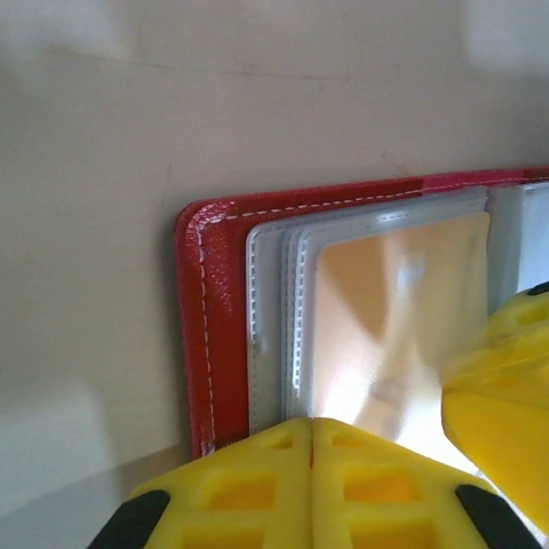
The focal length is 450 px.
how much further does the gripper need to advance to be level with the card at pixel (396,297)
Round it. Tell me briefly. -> About 2 centimetres, forward only.
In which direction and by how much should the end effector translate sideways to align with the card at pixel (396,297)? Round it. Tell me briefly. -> I'd say 2 centimetres right.
